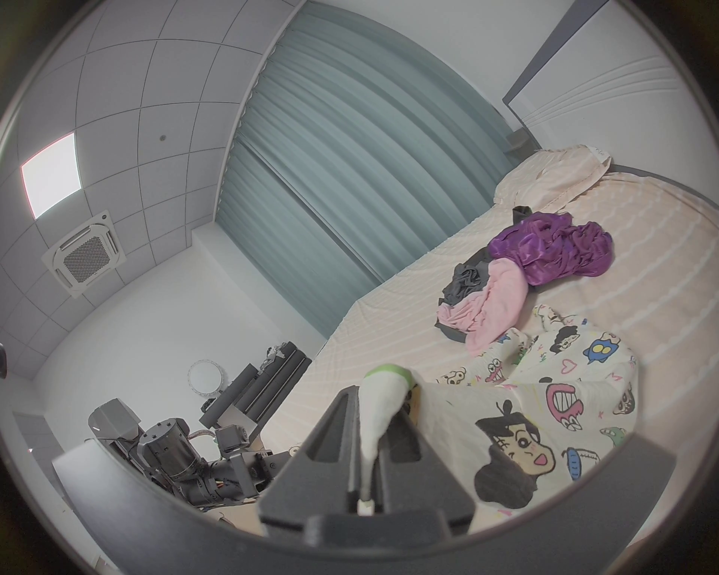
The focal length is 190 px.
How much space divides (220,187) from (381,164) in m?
2.442

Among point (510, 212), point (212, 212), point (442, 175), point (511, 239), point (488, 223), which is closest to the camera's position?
point (511, 239)

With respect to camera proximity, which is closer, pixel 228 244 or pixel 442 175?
pixel 442 175

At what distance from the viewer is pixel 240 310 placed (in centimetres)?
278.7

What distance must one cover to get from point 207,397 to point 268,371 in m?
0.943

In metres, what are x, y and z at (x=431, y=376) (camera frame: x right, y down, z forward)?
(0.191, 0.231, 0.461)

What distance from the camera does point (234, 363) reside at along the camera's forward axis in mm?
2406

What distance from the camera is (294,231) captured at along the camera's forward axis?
7.118ft

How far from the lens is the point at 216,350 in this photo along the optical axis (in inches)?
91.52

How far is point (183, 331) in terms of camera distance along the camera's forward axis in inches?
84.36

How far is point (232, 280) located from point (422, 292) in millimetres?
2794

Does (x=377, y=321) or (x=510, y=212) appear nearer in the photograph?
(x=510, y=212)

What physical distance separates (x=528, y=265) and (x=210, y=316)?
341.1 centimetres

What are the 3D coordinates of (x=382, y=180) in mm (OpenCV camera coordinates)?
(200, -899, 1498)

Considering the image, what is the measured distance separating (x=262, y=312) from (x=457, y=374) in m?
2.919

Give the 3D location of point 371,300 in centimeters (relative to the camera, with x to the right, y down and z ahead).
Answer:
(10.4, 10.0, 155.8)

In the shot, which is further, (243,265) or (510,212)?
(243,265)

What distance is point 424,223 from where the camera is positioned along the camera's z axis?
155.5 centimetres

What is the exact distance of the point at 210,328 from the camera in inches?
94.60

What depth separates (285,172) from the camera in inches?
70.95

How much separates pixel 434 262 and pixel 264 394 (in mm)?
2517

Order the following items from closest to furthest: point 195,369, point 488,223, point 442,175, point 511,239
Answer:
point 511,239
point 488,223
point 442,175
point 195,369

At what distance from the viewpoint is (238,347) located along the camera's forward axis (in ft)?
8.321
